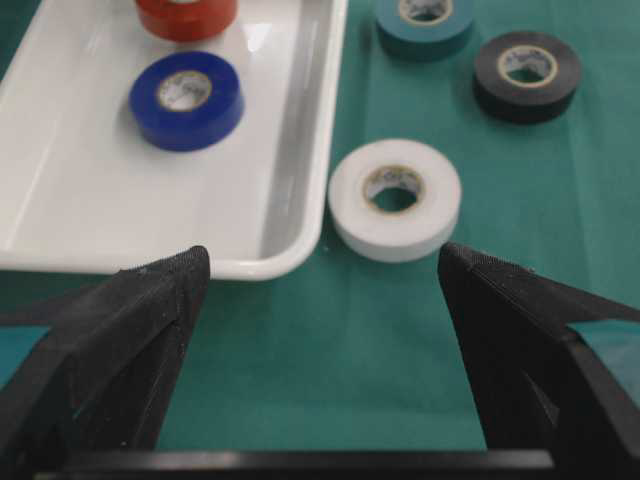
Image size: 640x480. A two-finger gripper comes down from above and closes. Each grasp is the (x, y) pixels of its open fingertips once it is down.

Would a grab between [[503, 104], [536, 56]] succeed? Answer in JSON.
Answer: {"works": false, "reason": "too_narrow"}

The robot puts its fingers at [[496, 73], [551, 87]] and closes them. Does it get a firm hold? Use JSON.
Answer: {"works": false, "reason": "too_narrow"}

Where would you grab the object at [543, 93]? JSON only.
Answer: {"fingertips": [[456, 69], [594, 93]]}

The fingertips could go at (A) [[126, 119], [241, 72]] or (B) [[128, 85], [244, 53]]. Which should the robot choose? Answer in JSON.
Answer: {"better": "A", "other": "slips"}

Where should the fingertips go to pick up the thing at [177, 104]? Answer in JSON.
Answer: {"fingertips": [[127, 128], [251, 84]]}

